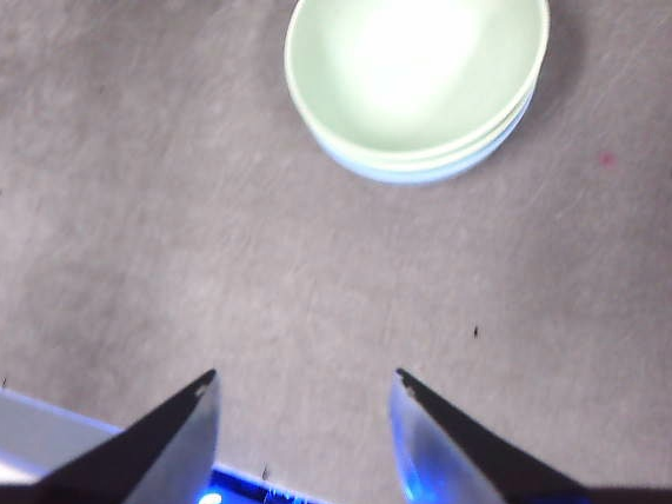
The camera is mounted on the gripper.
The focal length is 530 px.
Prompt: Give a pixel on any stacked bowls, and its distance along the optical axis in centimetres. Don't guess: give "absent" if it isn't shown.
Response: (416, 83), 36.4 cm

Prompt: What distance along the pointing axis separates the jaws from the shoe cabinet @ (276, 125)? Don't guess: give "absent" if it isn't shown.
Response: absent

